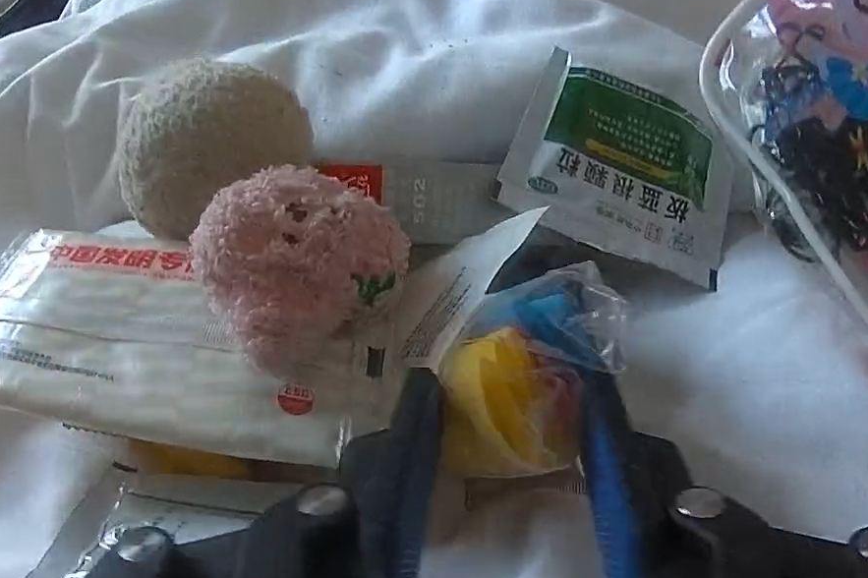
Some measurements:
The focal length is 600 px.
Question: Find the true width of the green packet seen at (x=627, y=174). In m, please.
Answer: 0.079 m

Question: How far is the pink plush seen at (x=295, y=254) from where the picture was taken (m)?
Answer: 0.123 m

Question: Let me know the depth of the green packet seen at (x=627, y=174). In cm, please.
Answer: 19.8 cm

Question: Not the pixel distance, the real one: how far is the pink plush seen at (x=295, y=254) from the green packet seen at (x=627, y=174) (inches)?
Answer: 4.6 in

